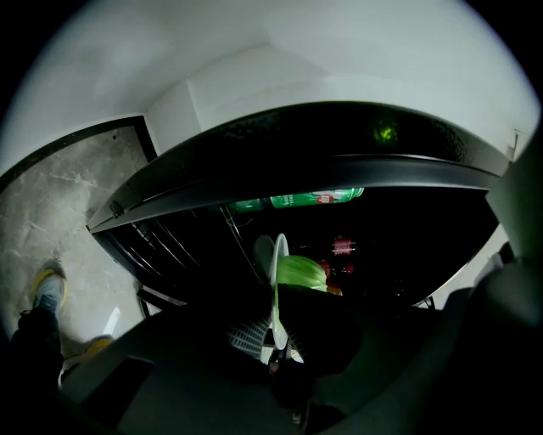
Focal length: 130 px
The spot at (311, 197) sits 129 mm from the camera.
